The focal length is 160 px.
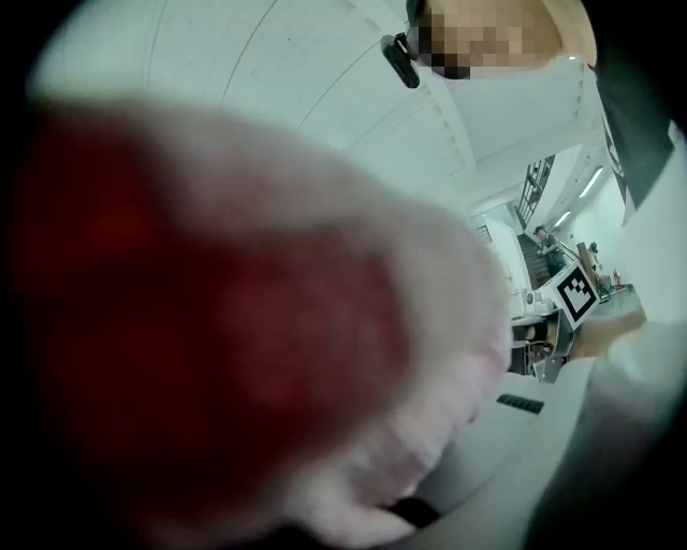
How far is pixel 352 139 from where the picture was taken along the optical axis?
5.647ft

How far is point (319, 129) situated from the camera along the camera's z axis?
1.582m
